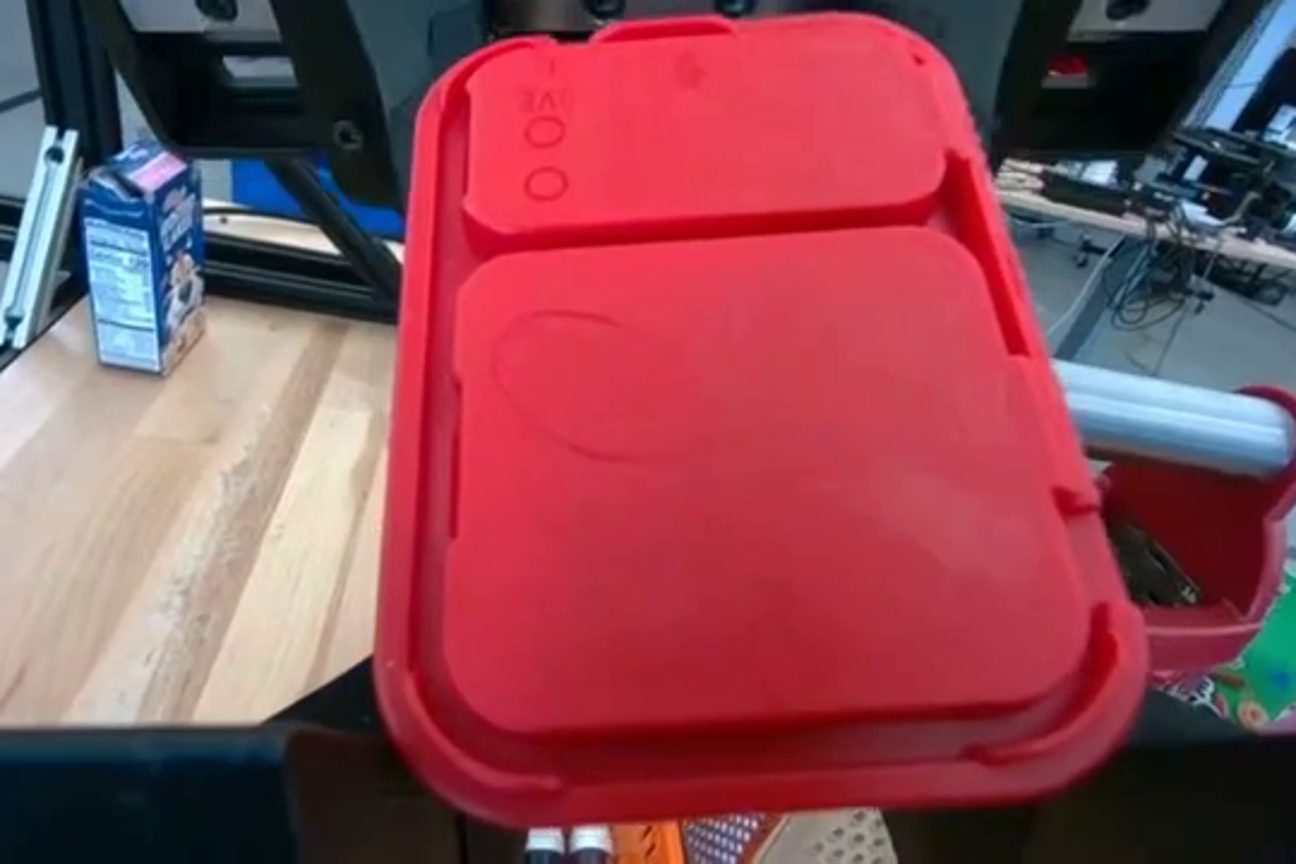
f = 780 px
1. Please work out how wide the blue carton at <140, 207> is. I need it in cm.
7.0 cm
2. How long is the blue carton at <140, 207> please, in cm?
13.8 cm
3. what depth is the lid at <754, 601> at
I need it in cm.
5.0 cm
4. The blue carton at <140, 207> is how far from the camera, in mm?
434 mm
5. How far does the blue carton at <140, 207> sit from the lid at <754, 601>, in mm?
492 mm
